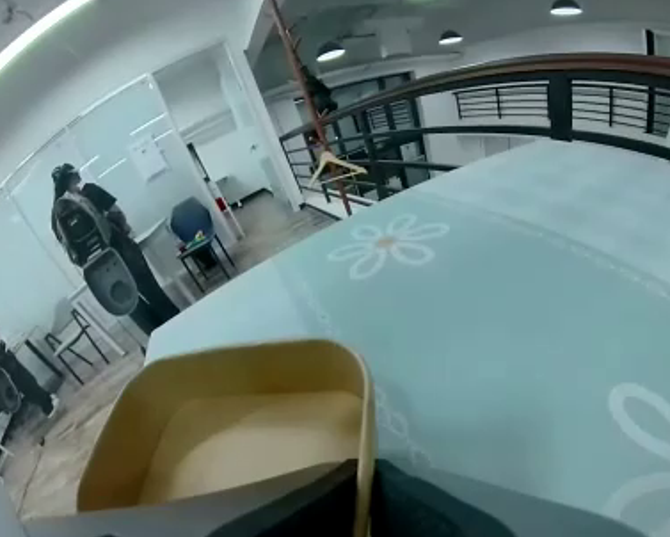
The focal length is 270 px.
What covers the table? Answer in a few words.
A pale blue-green, flower-patterned tablecloth
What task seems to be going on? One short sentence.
The gripper seems to be holding or moving an empty yellowish tray at the table.
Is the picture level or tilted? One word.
Tilted
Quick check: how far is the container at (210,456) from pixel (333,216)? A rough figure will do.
Around 281 cm.
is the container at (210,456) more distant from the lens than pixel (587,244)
Nope
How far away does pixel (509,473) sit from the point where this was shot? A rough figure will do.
I'd estimate 9 cm.
